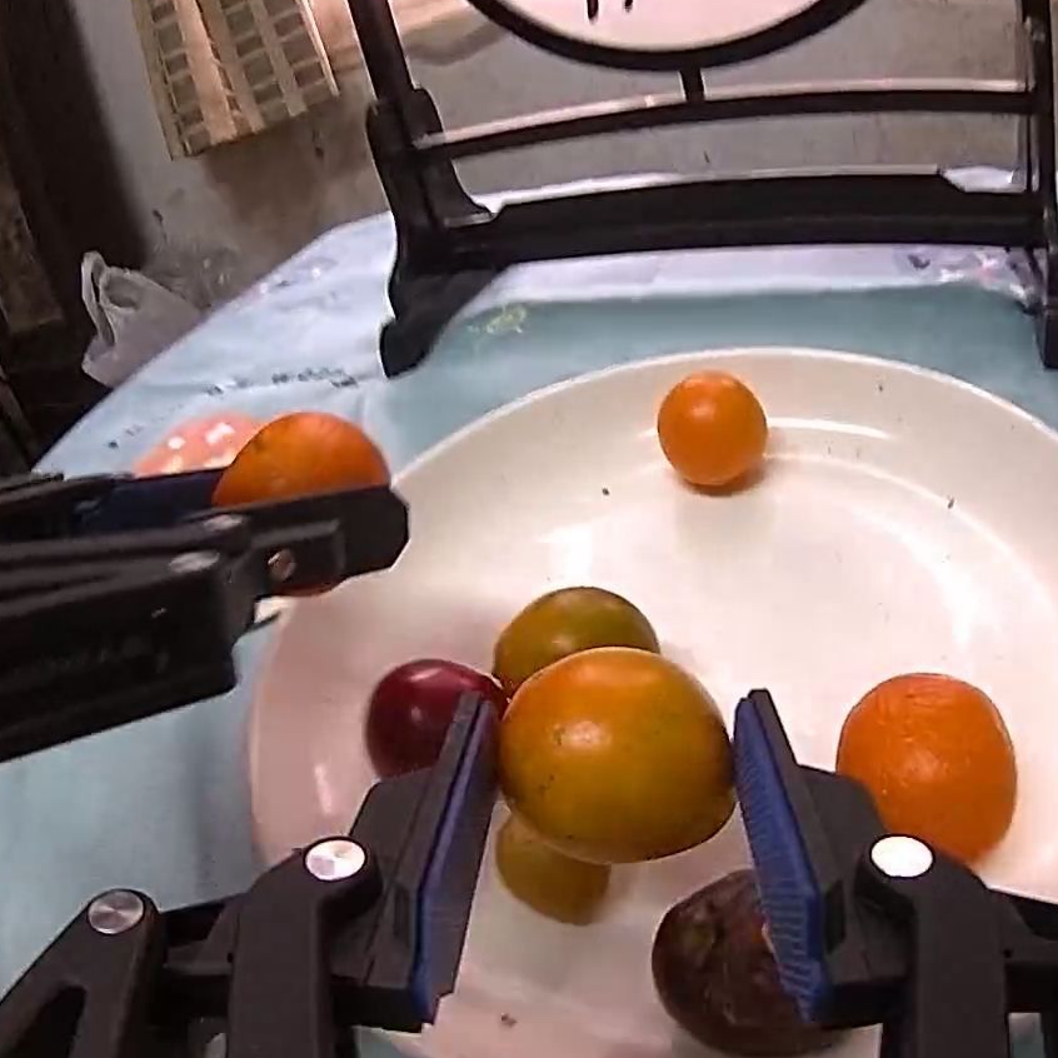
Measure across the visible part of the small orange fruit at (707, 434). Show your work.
True size ≈ 3.7 cm
Edge pixels: (664, 457), (763, 407)
Size in the image = √((763 − 664)² + (457 − 407)²) = 111 px
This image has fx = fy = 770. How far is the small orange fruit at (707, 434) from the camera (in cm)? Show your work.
Distance from the camera = focal length × true size / size in the image = 770 × 3.7 / 111 = 25.7 cm
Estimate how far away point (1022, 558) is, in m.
0.208
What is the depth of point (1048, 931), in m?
0.070
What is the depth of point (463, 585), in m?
0.255
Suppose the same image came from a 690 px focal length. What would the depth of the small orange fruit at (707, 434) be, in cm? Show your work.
Distance from the camera = focal length × true size / size in the image = 690 × 3.7 / 111 = 23.0 cm
